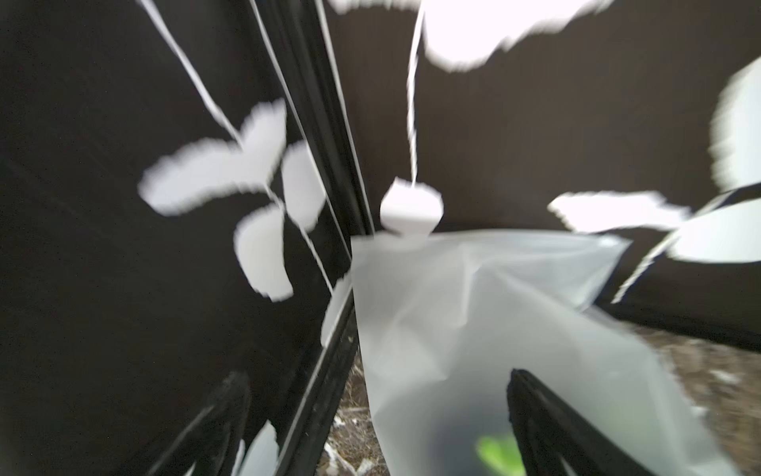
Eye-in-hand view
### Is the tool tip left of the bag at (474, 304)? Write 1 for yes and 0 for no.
1

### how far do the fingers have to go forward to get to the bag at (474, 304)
About 5.0 inches.

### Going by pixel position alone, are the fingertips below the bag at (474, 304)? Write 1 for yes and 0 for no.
1.

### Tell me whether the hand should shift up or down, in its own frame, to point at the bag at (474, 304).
Down.

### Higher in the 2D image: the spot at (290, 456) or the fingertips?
The fingertips.

